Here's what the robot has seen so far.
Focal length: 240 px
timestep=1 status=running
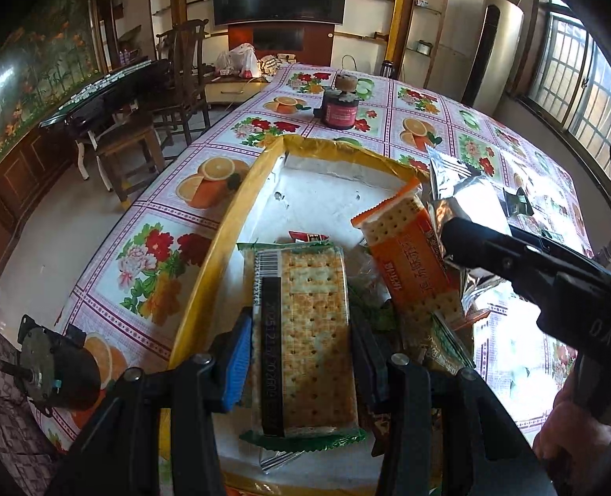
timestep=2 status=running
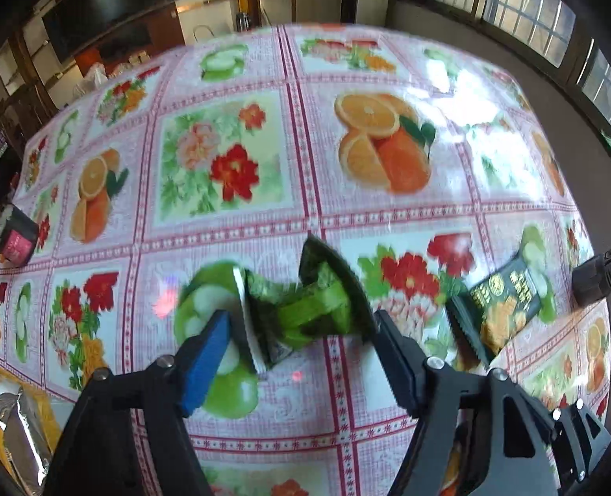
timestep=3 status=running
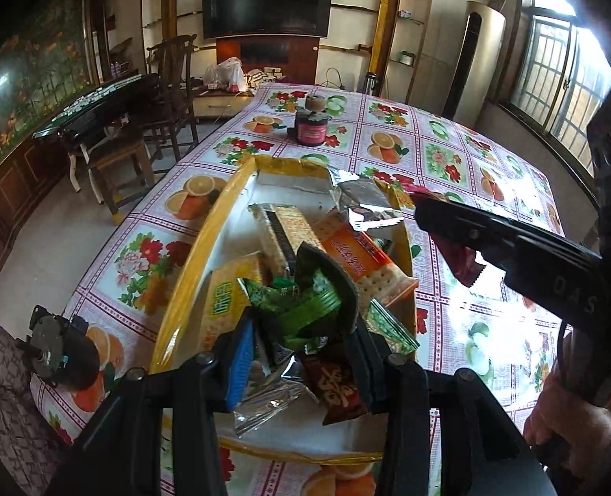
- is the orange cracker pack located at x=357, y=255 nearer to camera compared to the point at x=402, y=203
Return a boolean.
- true
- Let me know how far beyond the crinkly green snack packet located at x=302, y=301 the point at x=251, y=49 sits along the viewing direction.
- roughly 1.647 m
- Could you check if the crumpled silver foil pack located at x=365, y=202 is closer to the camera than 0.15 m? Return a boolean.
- false
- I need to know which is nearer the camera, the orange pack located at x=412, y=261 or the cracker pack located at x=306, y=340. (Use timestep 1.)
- the cracker pack
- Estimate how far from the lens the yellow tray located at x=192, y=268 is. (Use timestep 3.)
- roughly 0.179 m
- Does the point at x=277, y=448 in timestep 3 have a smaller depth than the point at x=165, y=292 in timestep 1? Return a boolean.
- true
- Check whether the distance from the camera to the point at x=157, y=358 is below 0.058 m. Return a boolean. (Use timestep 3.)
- false
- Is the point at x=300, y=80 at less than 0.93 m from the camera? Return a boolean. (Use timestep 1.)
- true
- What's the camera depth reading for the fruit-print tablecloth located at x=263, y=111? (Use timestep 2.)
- roughly 0.152 m
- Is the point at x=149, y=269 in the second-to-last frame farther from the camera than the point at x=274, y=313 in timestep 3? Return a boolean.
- true
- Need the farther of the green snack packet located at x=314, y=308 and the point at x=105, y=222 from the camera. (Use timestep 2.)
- the point at x=105, y=222
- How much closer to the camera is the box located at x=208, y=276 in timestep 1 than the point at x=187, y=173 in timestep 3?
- 0.170 m
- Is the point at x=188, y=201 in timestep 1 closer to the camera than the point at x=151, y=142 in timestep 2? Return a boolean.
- false
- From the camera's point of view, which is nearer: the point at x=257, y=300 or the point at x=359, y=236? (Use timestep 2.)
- the point at x=257, y=300
